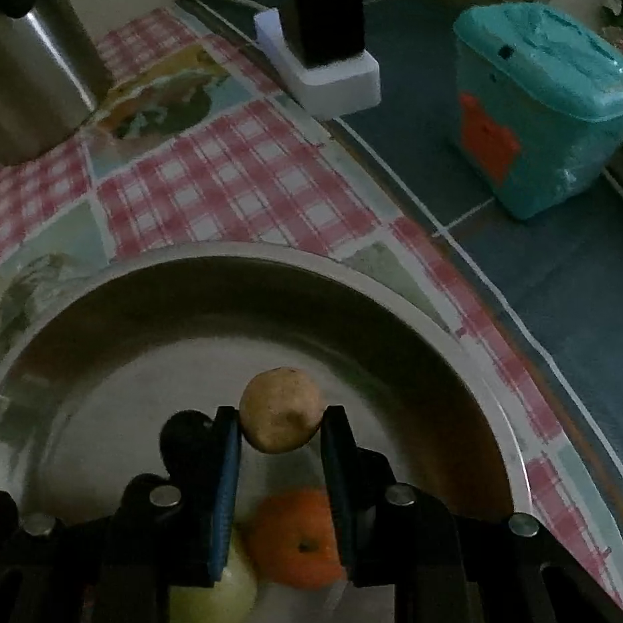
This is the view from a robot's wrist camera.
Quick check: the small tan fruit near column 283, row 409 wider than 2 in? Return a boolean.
false
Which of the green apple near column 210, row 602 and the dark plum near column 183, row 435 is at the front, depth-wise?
green apple
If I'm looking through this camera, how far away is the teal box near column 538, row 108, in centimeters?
12.1
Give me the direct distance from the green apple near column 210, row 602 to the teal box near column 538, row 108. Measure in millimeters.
213
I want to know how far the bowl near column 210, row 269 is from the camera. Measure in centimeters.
16.5
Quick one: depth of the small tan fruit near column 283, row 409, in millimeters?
112
